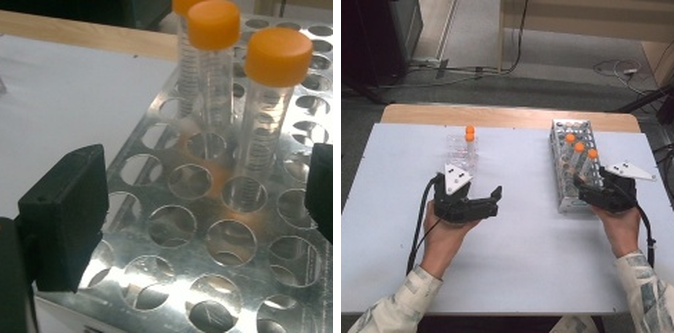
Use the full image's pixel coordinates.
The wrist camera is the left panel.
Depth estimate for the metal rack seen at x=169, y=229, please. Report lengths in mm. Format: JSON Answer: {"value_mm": 118}
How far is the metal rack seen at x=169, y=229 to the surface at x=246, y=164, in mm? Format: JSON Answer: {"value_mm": 46}
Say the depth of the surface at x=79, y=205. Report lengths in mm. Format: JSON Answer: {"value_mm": 80}
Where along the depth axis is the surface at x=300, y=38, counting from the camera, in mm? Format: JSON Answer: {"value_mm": 96}
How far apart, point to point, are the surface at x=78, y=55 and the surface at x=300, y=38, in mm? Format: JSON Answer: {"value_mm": 316}
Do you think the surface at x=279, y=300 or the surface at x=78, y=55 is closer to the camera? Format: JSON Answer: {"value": "surface at x=279, y=300"}
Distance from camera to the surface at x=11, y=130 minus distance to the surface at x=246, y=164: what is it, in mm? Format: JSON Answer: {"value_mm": 147}
